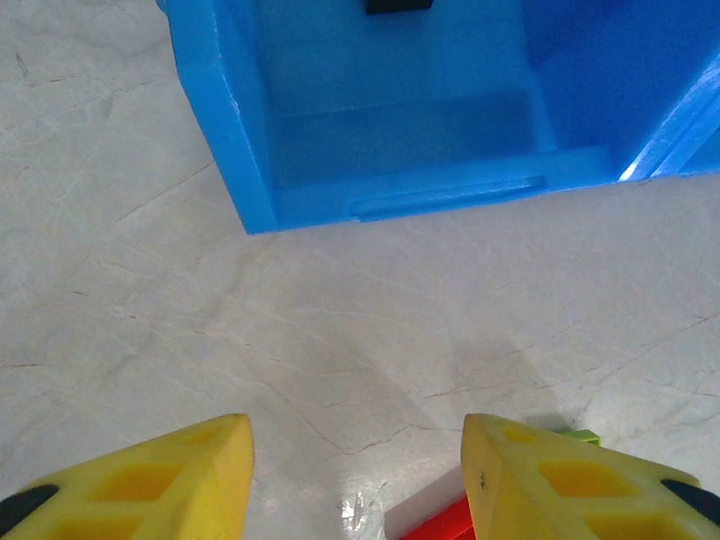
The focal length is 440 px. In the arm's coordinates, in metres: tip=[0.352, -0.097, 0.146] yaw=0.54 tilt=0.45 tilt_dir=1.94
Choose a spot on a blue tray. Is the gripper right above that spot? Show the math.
Blue tray: pixel (339, 113)
Where the gripper would land: (334, 339)
Error right in the image: about 0.003 m
Error up in the image: about 0.109 m
Image right, in the arm's axes = (cos(yaw), sin(yaw)) = (cos(0.54), sin(0.54)) = (0.858, 0.514)
Image up, in the arm's axes = (-sin(yaw), cos(yaw)) = (-0.514, 0.858)
Move = error right * image right + error up * image up = 0.003 * (0.858, 0.514) + 0.109 * (-0.514, 0.858) = (-0.053, 0.095) m
Target = tip + move = (0.352, -0.097) + (-0.053, 0.095) = (0.299, -0.002) m
Distance to move = sqrt((-0.053)^2 + 0.095^2) = 0.109 m
Lined up (within 0.02 m)? 0.109 >= 0.02, so no
